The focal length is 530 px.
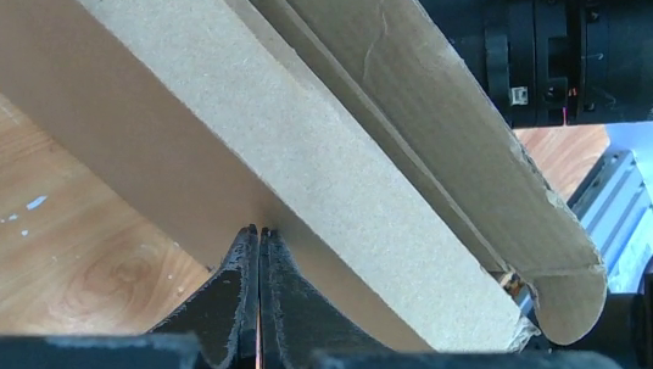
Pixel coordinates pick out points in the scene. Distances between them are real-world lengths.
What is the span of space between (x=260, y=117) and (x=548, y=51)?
88 millimetres

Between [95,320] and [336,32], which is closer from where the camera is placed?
[336,32]

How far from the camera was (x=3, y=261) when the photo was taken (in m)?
0.192

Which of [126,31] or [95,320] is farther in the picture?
[95,320]

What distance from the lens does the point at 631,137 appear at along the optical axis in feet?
2.220

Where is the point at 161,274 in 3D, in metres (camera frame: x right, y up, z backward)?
(-0.076, -0.042, -0.237)

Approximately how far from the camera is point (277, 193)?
125mm

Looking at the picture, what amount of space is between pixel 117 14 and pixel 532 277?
145mm

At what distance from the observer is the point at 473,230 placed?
0.552 feet

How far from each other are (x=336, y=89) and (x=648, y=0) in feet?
0.269

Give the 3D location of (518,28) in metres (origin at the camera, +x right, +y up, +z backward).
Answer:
(0.054, 0.045, -0.157)

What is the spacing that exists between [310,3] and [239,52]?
0.026m

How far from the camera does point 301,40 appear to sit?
14.0 cm

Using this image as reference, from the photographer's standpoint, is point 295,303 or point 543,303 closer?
point 295,303

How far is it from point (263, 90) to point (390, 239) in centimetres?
5.1

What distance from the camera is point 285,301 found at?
3.67 inches

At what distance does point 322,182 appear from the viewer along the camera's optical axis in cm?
13.2

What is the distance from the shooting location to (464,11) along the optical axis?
0.162 metres

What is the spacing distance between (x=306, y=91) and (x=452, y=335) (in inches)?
3.11

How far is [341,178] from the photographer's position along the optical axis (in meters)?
0.135

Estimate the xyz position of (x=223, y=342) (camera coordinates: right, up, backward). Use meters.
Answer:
(-0.015, -0.022, -0.073)

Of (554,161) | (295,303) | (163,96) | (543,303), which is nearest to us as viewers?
(295,303)

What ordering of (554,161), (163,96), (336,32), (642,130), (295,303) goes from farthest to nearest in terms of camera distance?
(642,130), (554,161), (336,32), (163,96), (295,303)
